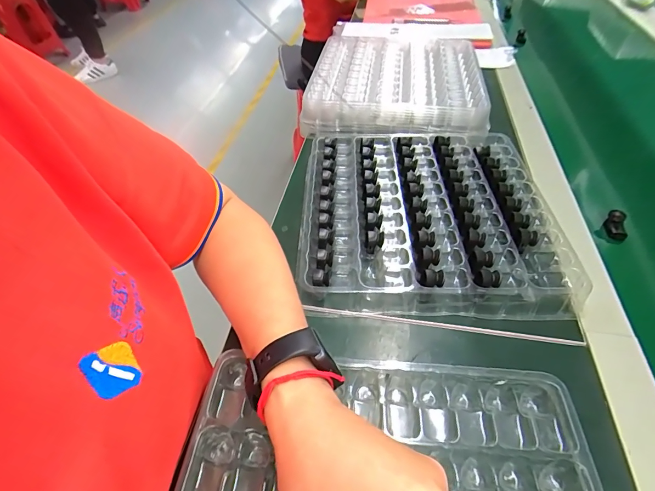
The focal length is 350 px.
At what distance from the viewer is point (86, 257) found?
17.3cm

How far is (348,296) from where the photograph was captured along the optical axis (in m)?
0.33

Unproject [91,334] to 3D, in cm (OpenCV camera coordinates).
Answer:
(-10.9, 4.1, 16.3)

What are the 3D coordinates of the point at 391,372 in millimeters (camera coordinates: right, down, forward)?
(51, 102, 282)

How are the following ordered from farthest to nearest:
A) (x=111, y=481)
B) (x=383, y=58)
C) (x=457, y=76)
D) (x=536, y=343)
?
1. (x=383, y=58)
2. (x=457, y=76)
3. (x=536, y=343)
4. (x=111, y=481)

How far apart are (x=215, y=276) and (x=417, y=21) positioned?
81.8 cm

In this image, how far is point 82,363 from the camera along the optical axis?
157 mm

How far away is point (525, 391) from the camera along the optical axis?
10.44 inches

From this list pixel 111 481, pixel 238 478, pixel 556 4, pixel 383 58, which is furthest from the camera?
pixel 556 4

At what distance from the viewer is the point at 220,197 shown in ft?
0.98

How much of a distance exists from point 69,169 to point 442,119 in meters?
0.43

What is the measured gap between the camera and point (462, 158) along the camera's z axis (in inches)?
17.23

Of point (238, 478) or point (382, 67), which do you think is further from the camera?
point (382, 67)

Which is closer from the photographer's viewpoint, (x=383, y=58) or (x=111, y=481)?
(x=111, y=481)

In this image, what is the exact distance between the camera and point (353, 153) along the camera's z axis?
448 mm

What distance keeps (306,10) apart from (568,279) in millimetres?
1150

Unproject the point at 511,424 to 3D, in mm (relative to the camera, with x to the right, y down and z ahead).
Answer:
(126, 123, 243)

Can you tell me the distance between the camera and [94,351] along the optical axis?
0.534 ft

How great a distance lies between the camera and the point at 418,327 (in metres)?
0.31

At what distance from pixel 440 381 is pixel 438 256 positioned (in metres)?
0.11

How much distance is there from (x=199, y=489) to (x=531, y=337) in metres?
0.28

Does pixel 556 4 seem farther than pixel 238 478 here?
Yes

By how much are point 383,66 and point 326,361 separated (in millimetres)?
499
